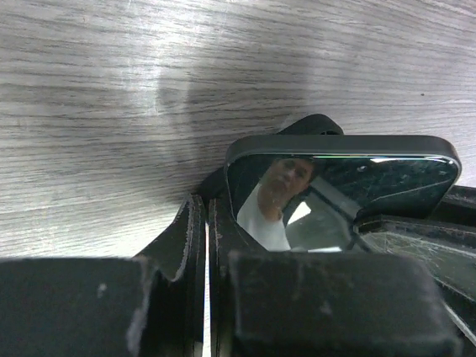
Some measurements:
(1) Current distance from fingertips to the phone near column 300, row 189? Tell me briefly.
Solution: Close to 2.0 in.
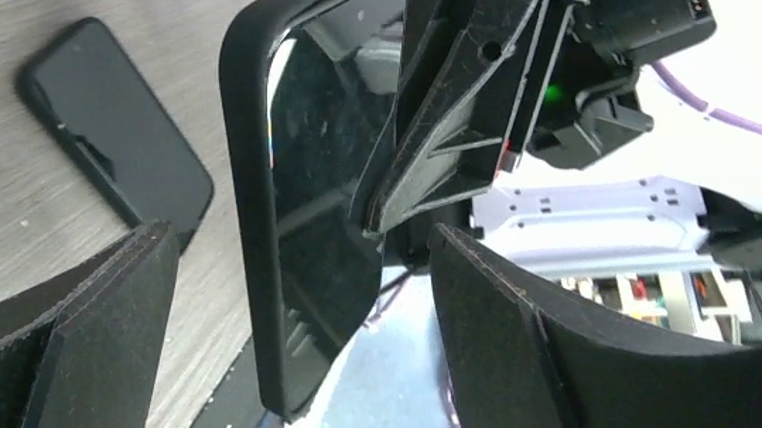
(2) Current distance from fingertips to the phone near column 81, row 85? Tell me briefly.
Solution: Close to 8.4 in.
